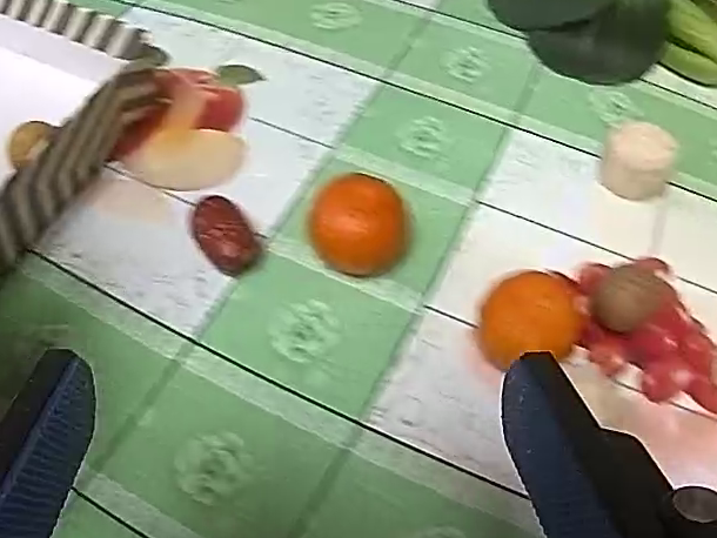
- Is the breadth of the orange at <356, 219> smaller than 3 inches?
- Yes.
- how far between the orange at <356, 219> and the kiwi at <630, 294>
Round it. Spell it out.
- Three inches.
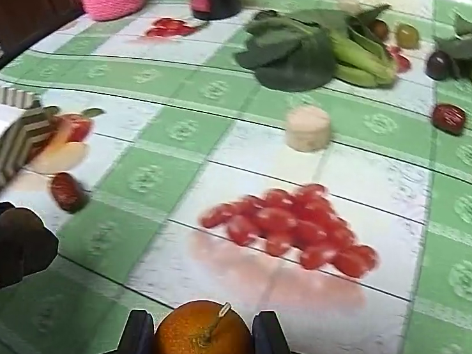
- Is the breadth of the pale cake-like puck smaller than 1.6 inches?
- Yes.
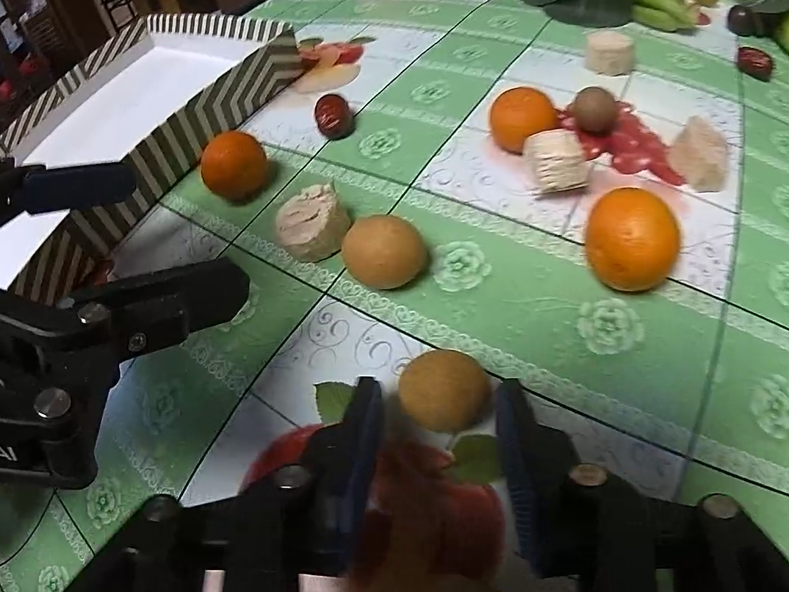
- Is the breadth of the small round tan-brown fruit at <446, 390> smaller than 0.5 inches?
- No.
